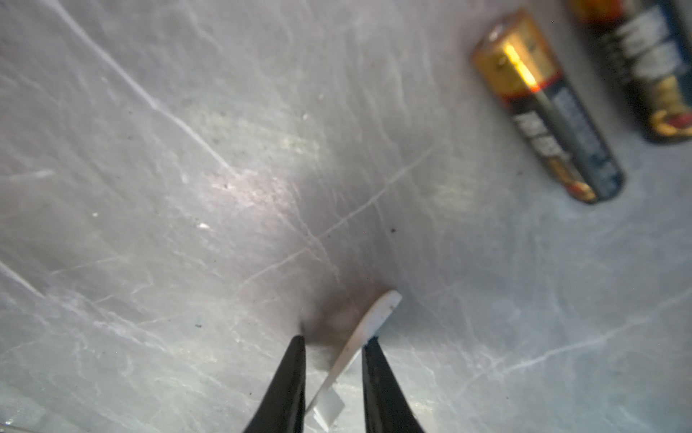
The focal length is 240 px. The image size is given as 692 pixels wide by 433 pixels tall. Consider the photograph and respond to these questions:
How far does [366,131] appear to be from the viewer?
0.061 m

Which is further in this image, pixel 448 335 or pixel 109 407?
pixel 109 407

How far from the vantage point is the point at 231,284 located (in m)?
0.089

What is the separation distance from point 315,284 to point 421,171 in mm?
50

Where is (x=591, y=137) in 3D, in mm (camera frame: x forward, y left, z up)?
(50, -52, 14)

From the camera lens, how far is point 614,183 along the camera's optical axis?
5.3 cm

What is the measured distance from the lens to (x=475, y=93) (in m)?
0.055

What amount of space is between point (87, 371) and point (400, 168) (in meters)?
0.181

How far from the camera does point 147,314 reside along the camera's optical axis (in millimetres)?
100

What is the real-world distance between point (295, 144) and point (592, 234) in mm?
87

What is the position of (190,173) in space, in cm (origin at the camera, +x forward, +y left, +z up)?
(7.0, 4.2, 1.0)

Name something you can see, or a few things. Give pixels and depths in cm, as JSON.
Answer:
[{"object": "gold-and-black cylindrical batteries", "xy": [550, 112], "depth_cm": 4.8}, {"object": "grey marble-look tabletop", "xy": [187, 188], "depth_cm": 7.2}]

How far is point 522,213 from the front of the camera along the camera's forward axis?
0.068 meters

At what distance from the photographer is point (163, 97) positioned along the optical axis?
0.061m

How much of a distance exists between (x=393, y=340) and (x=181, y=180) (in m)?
0.091

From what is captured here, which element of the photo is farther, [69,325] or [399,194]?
[69,325]

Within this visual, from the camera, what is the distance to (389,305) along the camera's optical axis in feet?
0.276

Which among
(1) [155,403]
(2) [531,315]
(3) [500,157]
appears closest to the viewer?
(3) [500,157]
